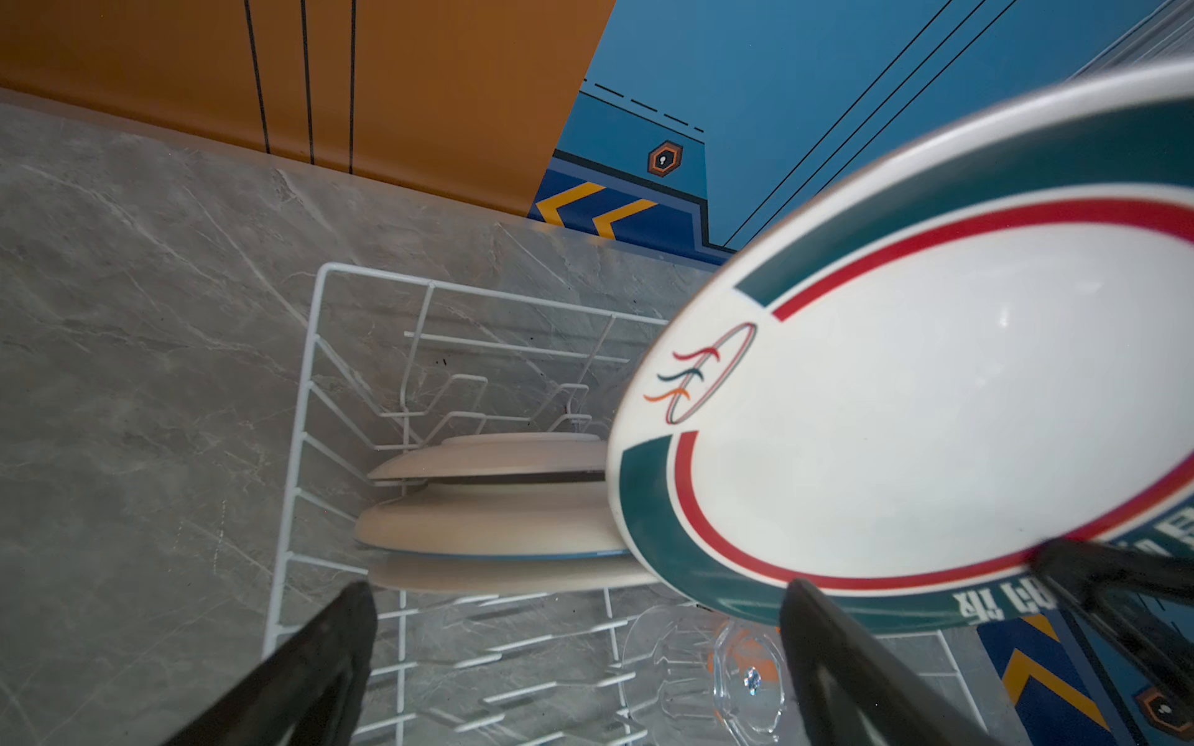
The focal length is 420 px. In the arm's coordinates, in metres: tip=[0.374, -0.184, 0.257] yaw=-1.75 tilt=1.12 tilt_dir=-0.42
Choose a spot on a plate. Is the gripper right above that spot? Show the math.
Plate: at (910, 400)
Where the gripper would land: (412, 650)
Offset right in the image ≈ 0.075 m
Offset up in the image ≈ 0.044 m
Image right, in the arm's axes = (cos(yaw), sin(yaw)) = (cos(-1.75), sin(-1.75)) = (-0.178, -0.984)
Image up, in the arm's axes = (-sin(yaw), cos(yaw)) = (0.984, -0.178)
Move = offset right · image right + offset up · image up = 0.075 · (-0.178, -0.984) + 0.044 · (0.984, -0.178) = (0.030, -0.082) m
New position = tip + move = (0.374, -0.184) + (0.030, -0.082) = (0.404, -0.266) m
Distance to move = √(0.030² + (-0.082)²) = 0.087 m
Lined up (within 0.02 m)? 0.087 ≥ 0.02, so no
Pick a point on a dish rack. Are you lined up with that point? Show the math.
Dish rack: at (433, 361)
Where the gripper would land: (412, 650)
Offset right in the image ≈ -0.026 m (measured parallel to the ground, though from here the point appears right of the landing spot)
Offset up in the image ≈ 0.205 m
Image right, in the arm's axes = (cos(yaw), sin(yaw)) = (cos(-1.75), sin(-1.75)) = (-0.178, -0.984)
Image up, in the arm's axes = (-sin(yaw), cos(yaw)) = (0.984, -0.178)
Move = offset right · image right + offset up · image up = -0.026 · (-0.178, -0.984) + 0.205 · (0.984, -0.178) = (0.206, -0.011) m
New position = tip + move = (0.374, -0.184) + (0.206, -0.011) = (0.580, -0.195) m
Distance to move = √(0.206² + (-0.011)²) = 0.206 m
Lined up (within 0.02 m)? 0.206 ≥ 0.02, so no
